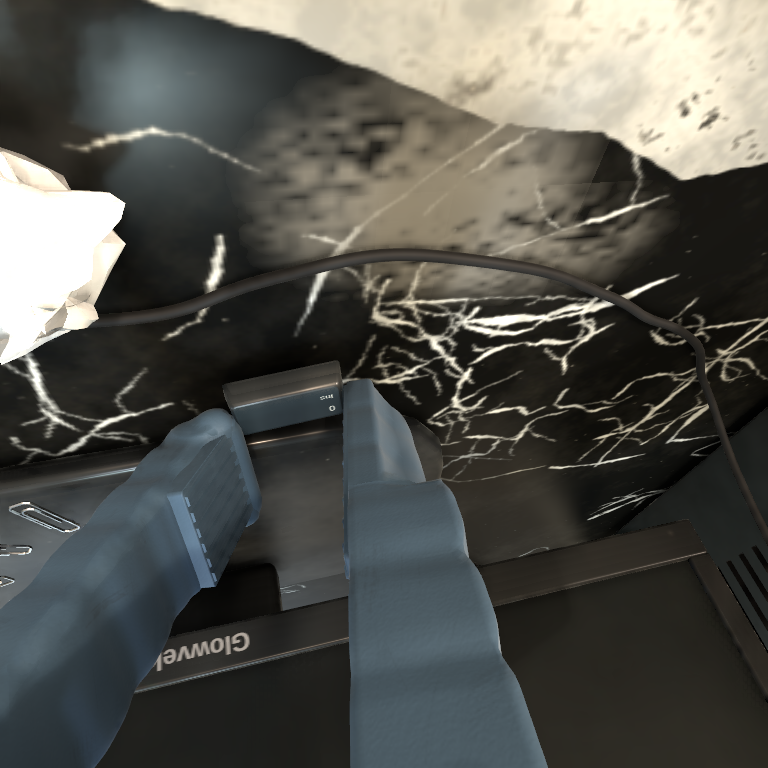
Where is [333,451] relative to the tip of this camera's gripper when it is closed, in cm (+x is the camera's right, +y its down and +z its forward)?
(-0.8, 1.0, 2.4)

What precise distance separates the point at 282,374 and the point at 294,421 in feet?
0.057

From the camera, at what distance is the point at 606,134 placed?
14.3cm

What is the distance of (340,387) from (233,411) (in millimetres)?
34

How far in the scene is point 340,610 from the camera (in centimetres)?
23.4

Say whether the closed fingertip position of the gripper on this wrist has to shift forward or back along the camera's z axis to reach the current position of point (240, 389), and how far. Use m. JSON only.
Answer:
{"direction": "back", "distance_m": 0.022}

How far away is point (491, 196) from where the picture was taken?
0.149m

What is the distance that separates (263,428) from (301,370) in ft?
0.078

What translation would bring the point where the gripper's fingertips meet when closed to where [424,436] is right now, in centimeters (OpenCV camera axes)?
(2.8, 0.6, 3.6)

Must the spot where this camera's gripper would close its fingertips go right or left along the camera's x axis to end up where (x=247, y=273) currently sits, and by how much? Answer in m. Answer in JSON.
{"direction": "left", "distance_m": 0.026}

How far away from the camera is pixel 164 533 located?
13.9 centimetres

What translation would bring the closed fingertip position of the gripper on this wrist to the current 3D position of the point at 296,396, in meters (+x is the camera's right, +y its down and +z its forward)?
(-0.016, -0.012, -0.021)

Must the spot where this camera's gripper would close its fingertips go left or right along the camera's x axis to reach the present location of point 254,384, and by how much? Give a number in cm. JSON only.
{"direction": "left", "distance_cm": 2.8}

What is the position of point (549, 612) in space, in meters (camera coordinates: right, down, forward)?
(0.071, 0.098, 0.240)

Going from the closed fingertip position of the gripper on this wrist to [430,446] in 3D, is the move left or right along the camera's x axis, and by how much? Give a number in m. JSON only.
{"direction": "right", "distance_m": 0.031}

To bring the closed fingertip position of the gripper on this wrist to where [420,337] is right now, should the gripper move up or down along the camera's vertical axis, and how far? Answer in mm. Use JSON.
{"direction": "up", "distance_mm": 32}

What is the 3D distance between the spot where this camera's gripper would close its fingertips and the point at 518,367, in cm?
7.4

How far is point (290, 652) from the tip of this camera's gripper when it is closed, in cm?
10.1

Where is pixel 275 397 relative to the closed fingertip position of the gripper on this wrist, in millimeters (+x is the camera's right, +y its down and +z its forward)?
(-22, -12, -22)

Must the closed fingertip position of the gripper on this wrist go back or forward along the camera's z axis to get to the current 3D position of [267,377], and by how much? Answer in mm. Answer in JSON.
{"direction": "back", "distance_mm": 20}
